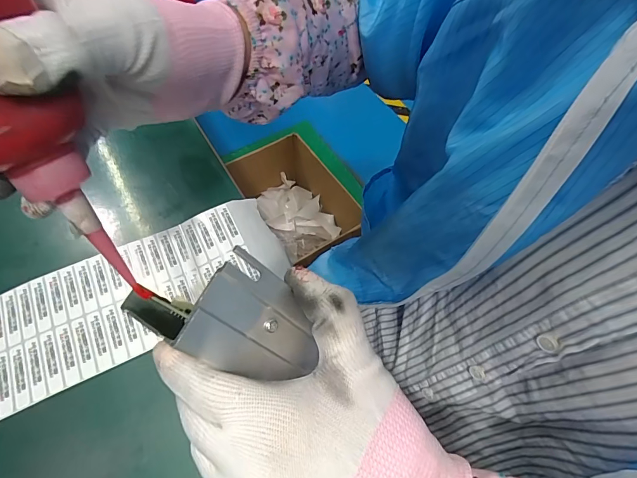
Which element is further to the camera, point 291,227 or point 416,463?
point 291,227

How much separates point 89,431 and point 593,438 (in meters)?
0.324

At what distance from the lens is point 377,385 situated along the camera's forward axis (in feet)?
0.571

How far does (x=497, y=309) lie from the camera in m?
0.261

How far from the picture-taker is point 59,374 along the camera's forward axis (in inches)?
11.29

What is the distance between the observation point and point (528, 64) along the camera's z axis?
204 mm

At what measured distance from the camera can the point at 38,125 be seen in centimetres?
14.8

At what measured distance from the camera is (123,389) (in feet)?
0.933

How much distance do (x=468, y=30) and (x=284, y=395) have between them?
0.721 feet

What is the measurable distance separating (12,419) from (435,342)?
32.9 cm

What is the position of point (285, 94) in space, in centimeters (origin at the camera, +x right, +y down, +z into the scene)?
(-2.3, -10.1, 26.8)

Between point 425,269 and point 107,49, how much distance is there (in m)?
0.254

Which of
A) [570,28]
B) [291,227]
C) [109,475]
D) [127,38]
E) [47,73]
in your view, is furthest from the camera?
[291,227]

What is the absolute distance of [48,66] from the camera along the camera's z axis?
140mm

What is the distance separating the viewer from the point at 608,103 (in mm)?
154

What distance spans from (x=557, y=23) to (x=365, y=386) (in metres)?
0.195

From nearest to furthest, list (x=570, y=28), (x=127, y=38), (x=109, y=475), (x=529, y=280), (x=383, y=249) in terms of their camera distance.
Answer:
(x=127, y=38), (x=570, y=28), (x=529, y=280), (x=109, y=475), (x=383, y=249)

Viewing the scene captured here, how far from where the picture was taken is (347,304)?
18.4 centimetres

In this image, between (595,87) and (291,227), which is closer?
(595,87)

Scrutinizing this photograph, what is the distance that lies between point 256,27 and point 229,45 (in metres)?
0.027

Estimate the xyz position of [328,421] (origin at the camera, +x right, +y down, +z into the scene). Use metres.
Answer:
(0.004, 0.074, 0.155)

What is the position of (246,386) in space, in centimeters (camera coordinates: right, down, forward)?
(-3.0, 6.2, 16.1)

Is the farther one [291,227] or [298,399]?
[291,227]
